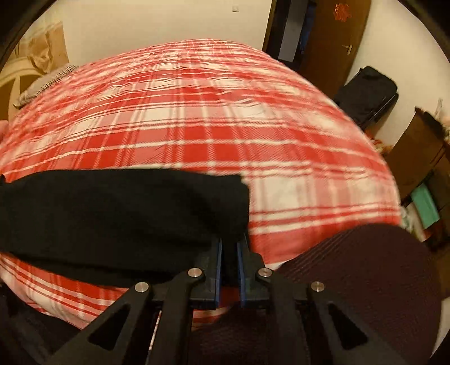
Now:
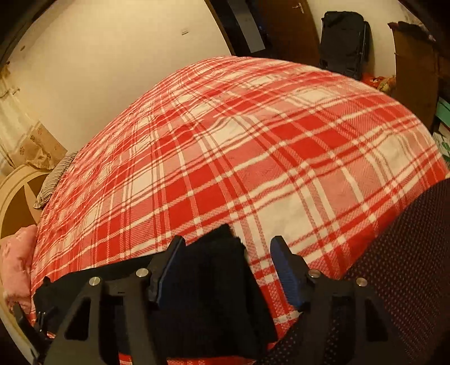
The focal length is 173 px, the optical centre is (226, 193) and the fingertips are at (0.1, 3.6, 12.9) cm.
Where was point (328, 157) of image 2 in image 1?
[322, 168]
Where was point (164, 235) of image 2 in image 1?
[173, 165]
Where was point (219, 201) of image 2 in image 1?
[234, 157]
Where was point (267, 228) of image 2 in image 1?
[268, 192]
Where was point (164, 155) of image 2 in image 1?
[187, 102]
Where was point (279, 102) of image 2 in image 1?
[298, 113]
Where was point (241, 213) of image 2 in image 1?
[251, 173]
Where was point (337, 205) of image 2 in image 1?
[319, 200]
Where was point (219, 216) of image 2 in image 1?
[232, 168]
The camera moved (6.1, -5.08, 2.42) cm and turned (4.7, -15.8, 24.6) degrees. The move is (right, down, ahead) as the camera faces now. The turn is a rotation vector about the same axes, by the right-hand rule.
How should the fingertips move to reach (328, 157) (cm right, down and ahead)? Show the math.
In image 1: (322, 168)
Lens distortion: large, but it mostly cancels out here
Corrected for the turn = (322, 168) rotated by (-4.7, 15.8, -24.6) degrees = (371, 122)
Parallax in x = 371 - 328 = 43 px
Pixels from centre = 371 - 226 = 145 px
Depth = (focal length * move right - pixels from centre * move ahead) / parallax = (173 * 6.1 - 145 * 2.42) / 43 = (1055.3 - 350.9) / 43 = 704.4 / 43 = 16.4 cm
Right of the camera ~ 11.2 cm
Down from the camera ~ -3.9 cm
Offset = (right, down, depth) - fingertips = (11.2, -3.9, 16.4) - (0.1, 3.6, 12.9) = (11.1, -7.5, 3.5) cm
Would closing now pinch that exact spot? no
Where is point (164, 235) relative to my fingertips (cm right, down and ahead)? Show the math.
In image 1: (173, 165)
Lens distortion: small
Corrected for the turn = (173, 165) rotated by (-4.7, 15.8, -24.6) degrees = (218, 193)
Parallax in x = 218 - 164 = 54 px
Pixels from centre = 218 - 226 = -8 px
Depth = (focal length * move right - pixels from centre * move ahead) / parallax = (173 * 6.1 - (-8) * 2.42) / 54 = (1055.3 - (-19.36)) / 54 = 1074.66 / 54 = 19.9 cm
Right of the camera ~ -7.6 cm
Down from the camera ~ 5.3 cm
Offset = (right, down, depth) - fingertips = (-7.6, 5.3, 19.9) - (0.1, 3.6, 12.9) = (-7.7, 1.7, 7.0) cm
Would closing now pinch that exact spot? no
